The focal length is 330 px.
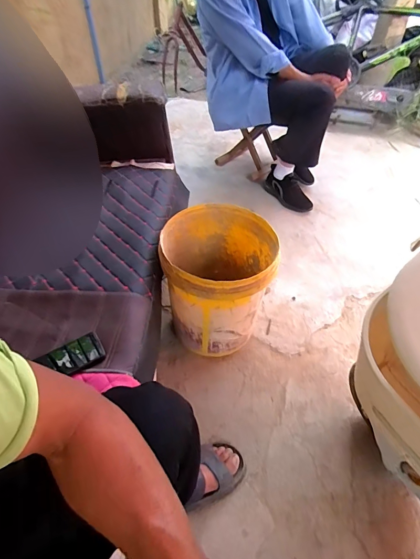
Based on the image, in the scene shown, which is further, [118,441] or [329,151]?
[329,151]

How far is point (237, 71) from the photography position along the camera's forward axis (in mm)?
1387

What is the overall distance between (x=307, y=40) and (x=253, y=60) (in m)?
0.245

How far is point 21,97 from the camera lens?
1094mm

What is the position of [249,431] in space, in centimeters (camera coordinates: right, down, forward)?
(10.4, 40.3, 88.7)

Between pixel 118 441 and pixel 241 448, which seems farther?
pixel 241 448

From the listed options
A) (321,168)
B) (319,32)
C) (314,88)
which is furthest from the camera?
(321,168)

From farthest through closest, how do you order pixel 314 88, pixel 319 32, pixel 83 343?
1. pixel 319 32
2. pixel 314 88
3. pixel 83 343

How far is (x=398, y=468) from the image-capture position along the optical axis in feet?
2.179

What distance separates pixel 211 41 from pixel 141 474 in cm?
158.1

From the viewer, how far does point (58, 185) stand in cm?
136.3

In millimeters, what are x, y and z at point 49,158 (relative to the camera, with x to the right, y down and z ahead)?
(-606, -459, 1269)

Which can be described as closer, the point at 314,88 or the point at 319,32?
the point at 314,88

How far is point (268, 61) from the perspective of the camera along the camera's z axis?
1313 mm

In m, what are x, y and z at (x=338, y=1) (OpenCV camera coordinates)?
(0.795, -1.714, 2.023)

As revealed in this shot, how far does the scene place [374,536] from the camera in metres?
0.733

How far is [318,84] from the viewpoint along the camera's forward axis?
1.232 m

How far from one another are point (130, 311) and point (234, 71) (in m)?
1.179

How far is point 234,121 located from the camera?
1.463m

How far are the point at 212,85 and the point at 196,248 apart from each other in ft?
2.825

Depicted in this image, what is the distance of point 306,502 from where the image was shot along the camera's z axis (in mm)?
777

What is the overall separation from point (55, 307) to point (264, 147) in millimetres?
1555

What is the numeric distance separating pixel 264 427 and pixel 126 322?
47.3cm
